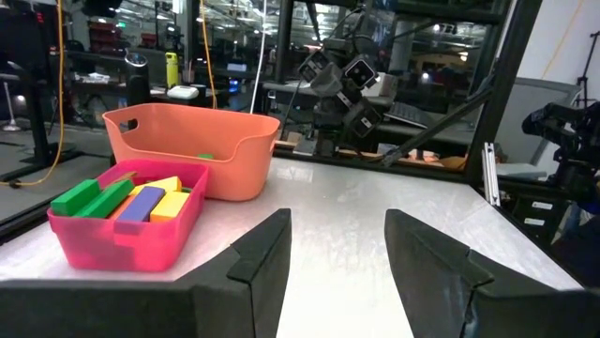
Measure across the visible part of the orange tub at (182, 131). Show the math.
Real size ≈ 25.1 cm
Opposite edges: (109, 140), (269, 161)
Size in pixels = √((269 − 109)² + (161 − 140)²) = 161 px
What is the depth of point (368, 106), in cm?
57.9
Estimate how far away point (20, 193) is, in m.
2.064
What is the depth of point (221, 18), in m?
3.102
